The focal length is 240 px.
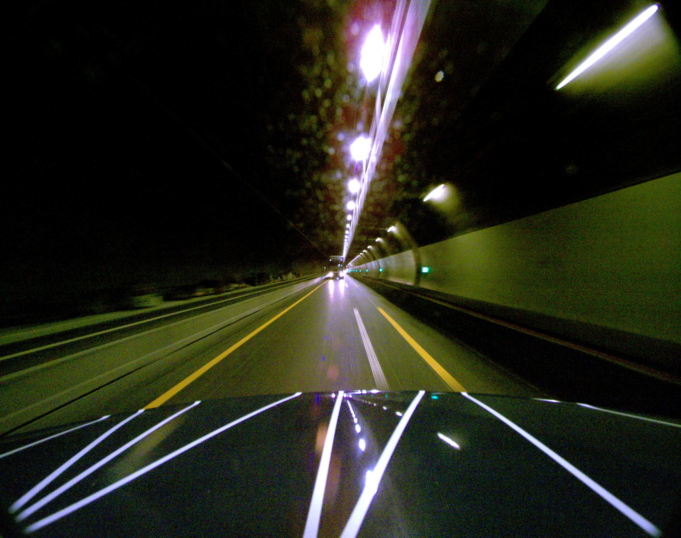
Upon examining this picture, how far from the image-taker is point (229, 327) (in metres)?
7.04

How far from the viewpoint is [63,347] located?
5906mm

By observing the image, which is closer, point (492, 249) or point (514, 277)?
point (514, 277)

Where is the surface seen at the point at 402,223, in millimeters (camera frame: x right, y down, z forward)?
(4465, -3542, 17715)

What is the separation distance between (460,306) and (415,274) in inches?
410

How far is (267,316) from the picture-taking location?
29.8 ft

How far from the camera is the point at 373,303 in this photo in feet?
37.6

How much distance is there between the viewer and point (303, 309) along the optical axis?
34.2ft

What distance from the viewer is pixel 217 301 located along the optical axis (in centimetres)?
1417

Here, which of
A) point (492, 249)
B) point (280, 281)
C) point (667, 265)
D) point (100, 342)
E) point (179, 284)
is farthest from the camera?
point (280, 281)

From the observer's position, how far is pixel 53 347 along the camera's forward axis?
5893mm

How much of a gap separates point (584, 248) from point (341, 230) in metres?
33.2

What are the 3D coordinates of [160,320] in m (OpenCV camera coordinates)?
(-6.73, 1.82, 8.89)

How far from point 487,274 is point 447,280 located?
3808 mm

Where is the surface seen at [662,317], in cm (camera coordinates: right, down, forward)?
(599, 86, 447)

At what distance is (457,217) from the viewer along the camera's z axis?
10.8m

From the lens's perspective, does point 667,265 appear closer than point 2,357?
Yes

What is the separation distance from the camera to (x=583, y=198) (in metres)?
5.68

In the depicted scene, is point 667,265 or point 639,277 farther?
point 639,277

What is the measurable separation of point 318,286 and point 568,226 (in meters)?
19.9

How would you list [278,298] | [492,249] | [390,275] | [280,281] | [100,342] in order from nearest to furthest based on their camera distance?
[100,342] < [492,249] < [278,298] < [390,275] < [280,281]

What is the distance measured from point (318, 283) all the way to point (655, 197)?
26965mm

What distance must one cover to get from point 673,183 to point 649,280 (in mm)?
1819
